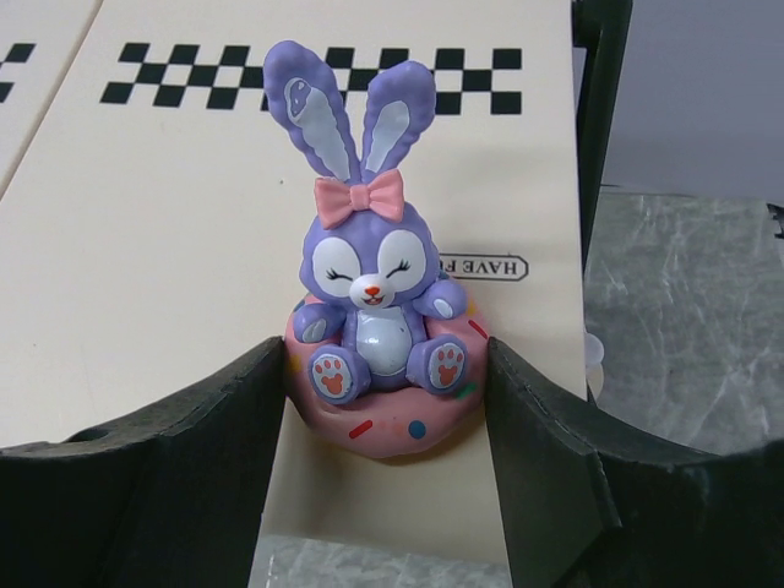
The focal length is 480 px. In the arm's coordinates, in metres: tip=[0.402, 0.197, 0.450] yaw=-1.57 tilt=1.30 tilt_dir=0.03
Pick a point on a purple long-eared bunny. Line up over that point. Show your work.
Purple long-eared bunny: at (371, 268)
Going straight down, the gripper lands at: (384, 351)
Gap right in the image ~ 0.001 m
Gap up in the image ~ 0.010 m
Image right, in the arm's axes = (cos(yaw), sin(yaw)) = (cos(-1.57), sin(-1.57)) = (0.001, -1.000)
Image up, in the arm's axes = (-sin(yaw), cos(yaw)) = (1.000, 0.001)
Move = gap right * image right + gap up * image up = 0.001 * (0.001, -1.000) + 0.010 * (1.000, 0.001) = (0.010, -0.001) m
Goal = tip + move = (0.402, 0.197) + (0.010, -0.001) = (0.412, 0.196) m
Length of the move = sqrt(0.010**2 + (-0.001)**2) = 0.010 m
Lined up before the move (within 0.02 m)? 0.010 < 0.02, so yes
